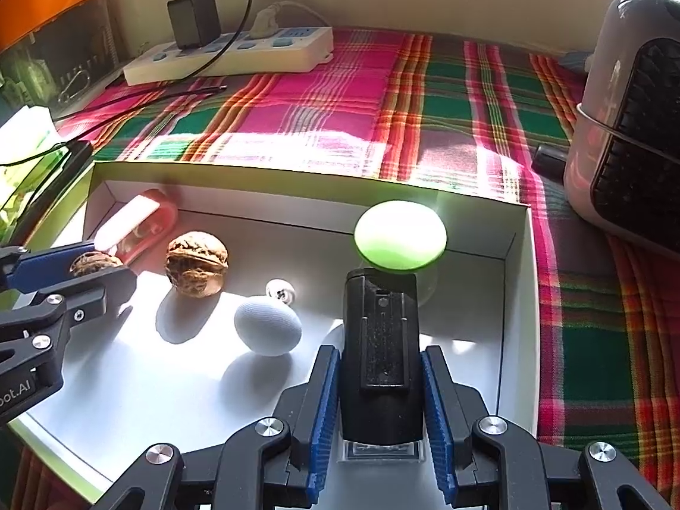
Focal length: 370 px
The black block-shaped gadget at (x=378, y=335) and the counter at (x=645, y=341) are 12.8 cm apart.
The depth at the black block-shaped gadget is 11.2 cm.
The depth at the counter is 13.5 cm.
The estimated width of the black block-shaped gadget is 2.4 cm.
